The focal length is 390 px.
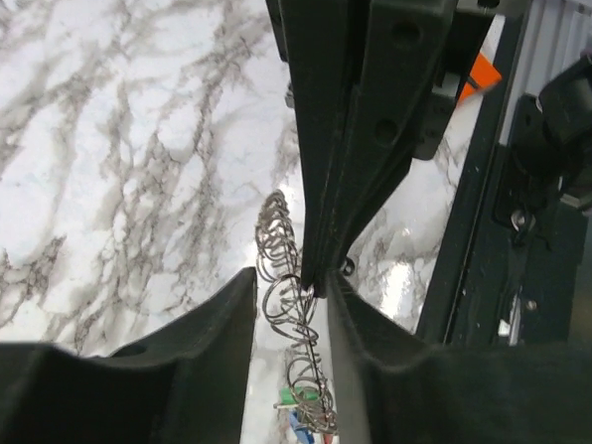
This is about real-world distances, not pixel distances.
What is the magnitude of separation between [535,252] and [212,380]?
1.519 feet

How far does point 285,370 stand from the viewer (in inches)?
14.91

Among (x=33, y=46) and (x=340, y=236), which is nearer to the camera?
(x=340, y=236)

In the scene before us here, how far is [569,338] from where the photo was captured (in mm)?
407

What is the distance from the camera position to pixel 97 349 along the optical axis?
0.373m

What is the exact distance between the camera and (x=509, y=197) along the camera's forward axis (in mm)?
457

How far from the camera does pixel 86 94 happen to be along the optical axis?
0.471 metres

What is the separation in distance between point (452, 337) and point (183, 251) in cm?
29.8

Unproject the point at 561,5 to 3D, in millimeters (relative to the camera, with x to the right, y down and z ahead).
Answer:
(408, -332, 584)

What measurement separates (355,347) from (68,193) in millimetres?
439

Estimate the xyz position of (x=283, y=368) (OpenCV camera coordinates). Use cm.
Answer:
(-1.2, 14.3, 37.9)

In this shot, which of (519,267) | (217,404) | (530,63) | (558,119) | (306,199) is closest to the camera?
(217,404)

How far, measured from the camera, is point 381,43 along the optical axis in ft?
0.363

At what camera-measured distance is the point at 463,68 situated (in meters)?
0.147

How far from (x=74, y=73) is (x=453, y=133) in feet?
1.562

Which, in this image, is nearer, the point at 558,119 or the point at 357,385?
the point at 357,385

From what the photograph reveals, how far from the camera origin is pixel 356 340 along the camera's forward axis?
80mm

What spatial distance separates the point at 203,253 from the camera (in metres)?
0.413

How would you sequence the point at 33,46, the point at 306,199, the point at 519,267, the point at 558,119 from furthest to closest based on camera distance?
the point at 33,46, the point at 519,267, the point at 558,119, the point at 306,199

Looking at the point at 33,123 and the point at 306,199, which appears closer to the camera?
the point at 306,199

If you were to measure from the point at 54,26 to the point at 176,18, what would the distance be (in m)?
0.151

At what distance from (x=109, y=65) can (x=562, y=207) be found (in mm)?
585

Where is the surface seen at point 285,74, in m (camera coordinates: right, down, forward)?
(-0.013, -0.191, 0.504)
